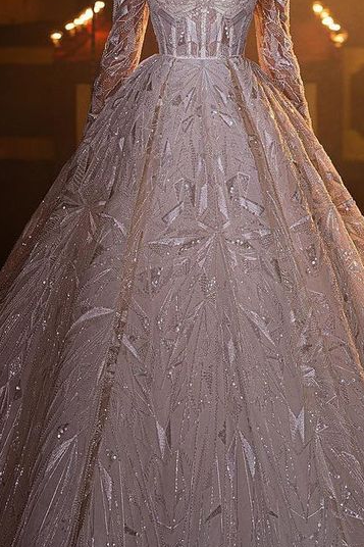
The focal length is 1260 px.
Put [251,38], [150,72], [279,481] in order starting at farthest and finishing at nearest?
[251,38], [150,72], [279,481]

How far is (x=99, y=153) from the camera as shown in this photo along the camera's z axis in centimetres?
255

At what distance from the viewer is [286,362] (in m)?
2.28

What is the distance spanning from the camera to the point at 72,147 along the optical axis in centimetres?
674

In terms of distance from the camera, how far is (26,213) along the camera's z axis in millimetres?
6930

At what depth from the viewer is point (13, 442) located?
92.5 inches

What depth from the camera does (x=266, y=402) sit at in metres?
2.24

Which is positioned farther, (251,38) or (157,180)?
(251,38)

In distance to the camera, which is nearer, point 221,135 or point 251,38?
point 221,135

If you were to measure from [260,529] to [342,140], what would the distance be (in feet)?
16.2

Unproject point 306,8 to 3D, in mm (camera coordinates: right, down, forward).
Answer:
(688, -1464, 6885)

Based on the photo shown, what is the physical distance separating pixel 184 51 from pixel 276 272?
0.57 metres

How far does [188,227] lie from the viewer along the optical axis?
7.75 ft

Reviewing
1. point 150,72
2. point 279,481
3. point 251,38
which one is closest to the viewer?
point 279,481

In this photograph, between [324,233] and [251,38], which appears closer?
[324,233]

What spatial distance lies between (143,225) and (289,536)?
2.08 ft

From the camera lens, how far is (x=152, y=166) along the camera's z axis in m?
2.44

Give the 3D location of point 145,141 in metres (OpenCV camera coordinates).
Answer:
(-0.07, -0.26, 2.49)

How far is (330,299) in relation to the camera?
7.78ft

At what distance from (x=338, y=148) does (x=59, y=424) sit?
4.87 m

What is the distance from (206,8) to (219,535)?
109cm

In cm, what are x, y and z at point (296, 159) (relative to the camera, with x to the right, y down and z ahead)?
(23, -23, 253)

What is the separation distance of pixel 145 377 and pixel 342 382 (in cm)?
36
